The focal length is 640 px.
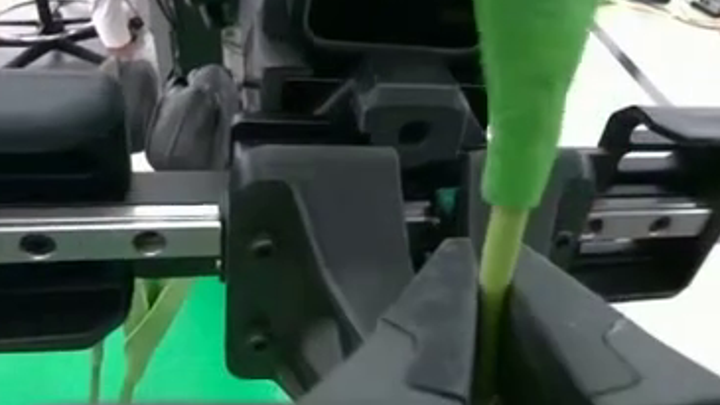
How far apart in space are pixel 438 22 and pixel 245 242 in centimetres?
6.2

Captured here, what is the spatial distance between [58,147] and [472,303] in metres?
0.078

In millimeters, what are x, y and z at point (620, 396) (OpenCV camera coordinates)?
(24, 18, 58)

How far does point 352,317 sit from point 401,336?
39mm

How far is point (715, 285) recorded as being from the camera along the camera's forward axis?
1849mm

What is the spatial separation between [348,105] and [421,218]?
29mm

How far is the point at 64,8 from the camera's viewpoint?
9.750 feet

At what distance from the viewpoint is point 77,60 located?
2882 mm

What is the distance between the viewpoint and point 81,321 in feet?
0.478

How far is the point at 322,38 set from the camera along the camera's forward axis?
0.448ft

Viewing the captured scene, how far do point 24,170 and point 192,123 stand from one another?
0.526 ft

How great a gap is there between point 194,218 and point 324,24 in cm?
4.8

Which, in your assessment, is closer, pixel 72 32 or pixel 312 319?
pixel 312 319

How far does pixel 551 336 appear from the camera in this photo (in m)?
0.071

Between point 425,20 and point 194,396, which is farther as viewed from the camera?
point 194,396

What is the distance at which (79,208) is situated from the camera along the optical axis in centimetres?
13.0

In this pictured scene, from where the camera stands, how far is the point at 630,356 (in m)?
0.065

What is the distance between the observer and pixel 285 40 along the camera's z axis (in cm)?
14.6

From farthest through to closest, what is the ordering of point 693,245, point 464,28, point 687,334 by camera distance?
point 687,334
point 693,245
point 464,28

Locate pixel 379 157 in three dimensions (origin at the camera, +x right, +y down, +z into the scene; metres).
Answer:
(0.004, -0.008, 0.119)

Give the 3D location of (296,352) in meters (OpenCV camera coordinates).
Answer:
(-0.013, 0.031, 0.135)

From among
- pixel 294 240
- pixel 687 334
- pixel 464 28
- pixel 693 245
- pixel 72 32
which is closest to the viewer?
pixel 294 240
